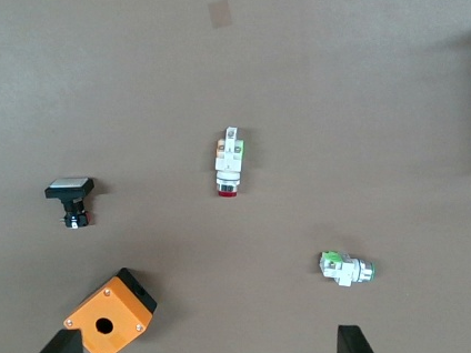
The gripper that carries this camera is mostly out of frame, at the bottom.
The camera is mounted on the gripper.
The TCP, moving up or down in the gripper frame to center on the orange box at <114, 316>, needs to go 14.0 centimeters down.
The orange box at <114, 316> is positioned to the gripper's left.
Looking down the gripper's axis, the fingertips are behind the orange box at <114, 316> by 34.3 centimeters.
